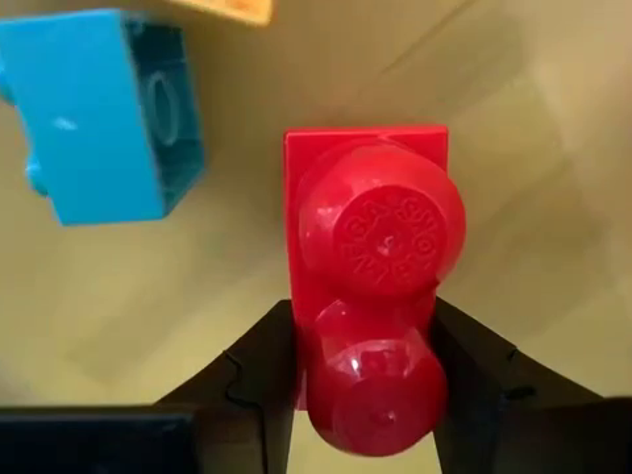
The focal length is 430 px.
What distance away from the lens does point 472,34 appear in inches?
3.58

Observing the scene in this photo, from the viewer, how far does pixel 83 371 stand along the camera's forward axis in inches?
5.17

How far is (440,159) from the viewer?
80 mm

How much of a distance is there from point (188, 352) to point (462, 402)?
0.08 meters

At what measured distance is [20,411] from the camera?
36 millimetres

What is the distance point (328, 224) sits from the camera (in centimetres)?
6.7

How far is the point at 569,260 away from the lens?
113 mm

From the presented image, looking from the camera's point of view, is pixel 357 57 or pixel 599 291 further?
pixel 599 291

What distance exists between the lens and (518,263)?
0.371 ft

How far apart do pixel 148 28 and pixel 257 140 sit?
1.32 inches

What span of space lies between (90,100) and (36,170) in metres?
0.02

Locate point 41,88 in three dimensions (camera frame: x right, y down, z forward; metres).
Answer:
(-0.041, -0.022, 0.064)

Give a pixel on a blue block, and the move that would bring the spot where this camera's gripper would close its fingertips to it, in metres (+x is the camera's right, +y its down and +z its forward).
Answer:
(99, 119), offset (-0.043, -0.038, -0.044)

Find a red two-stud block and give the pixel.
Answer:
[375,225]

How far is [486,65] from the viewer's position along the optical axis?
0.307 ft

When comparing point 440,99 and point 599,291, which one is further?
point 599,291

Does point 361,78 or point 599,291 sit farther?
point 599,291

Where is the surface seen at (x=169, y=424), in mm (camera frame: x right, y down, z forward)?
(-12, 16, 35)

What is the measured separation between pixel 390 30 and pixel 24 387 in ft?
0.49
